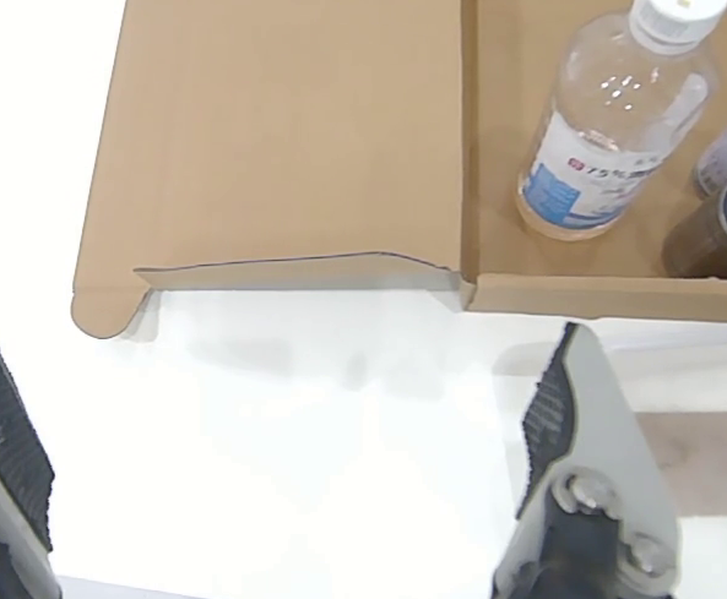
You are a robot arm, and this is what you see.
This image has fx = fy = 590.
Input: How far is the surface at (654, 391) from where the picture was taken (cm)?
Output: 36.6 centimeters
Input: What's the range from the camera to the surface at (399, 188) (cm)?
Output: 34.7 centimeters
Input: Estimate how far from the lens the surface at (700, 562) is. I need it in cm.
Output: 34.2 centimeters
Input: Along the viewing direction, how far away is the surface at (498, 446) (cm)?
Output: 36.5 centimeters
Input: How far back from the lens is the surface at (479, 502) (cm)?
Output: 35.8 centimeters
